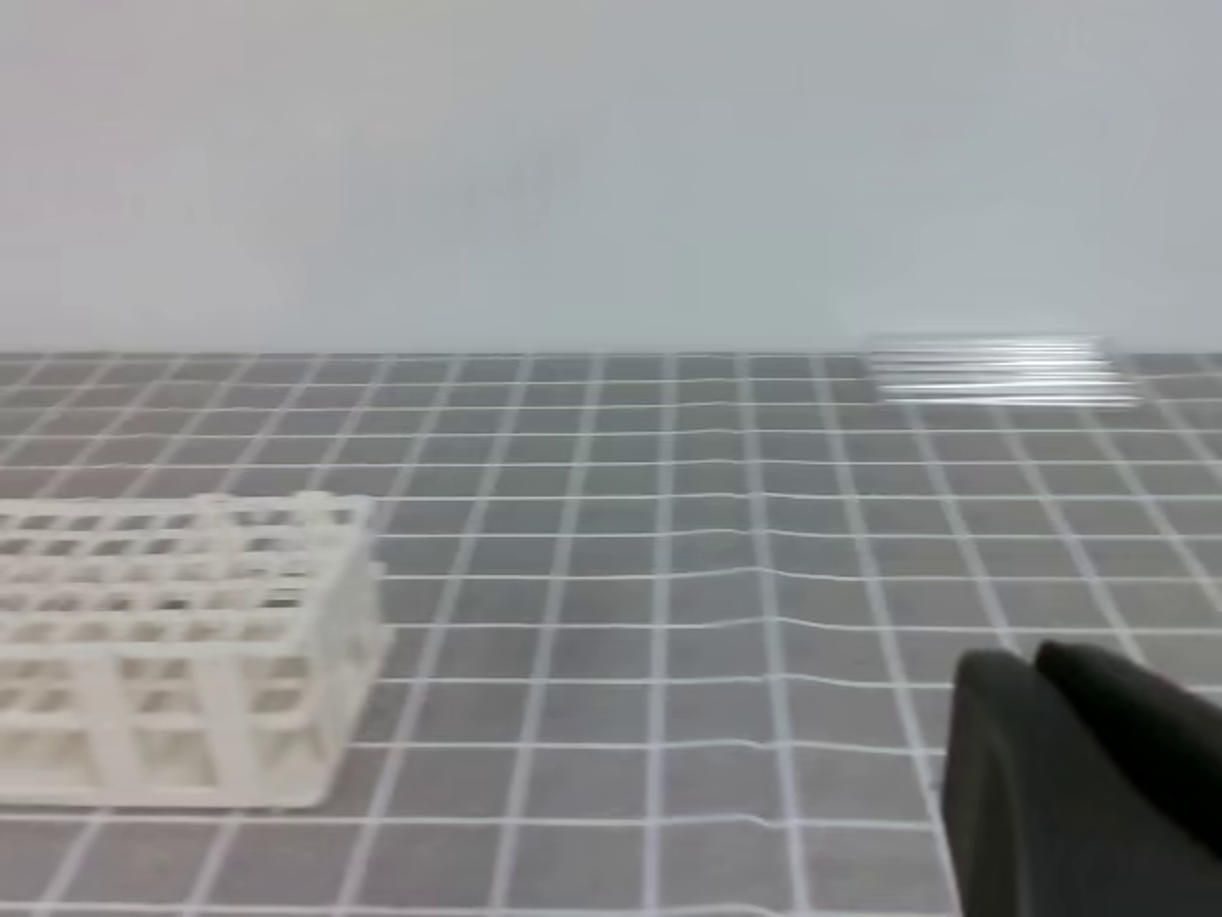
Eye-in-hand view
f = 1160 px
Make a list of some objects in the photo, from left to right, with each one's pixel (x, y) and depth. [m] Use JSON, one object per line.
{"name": "white plastic basket", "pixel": [209, 650], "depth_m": 0.366}
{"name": "white floor vent", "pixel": [1016, 369], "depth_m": 0.704}

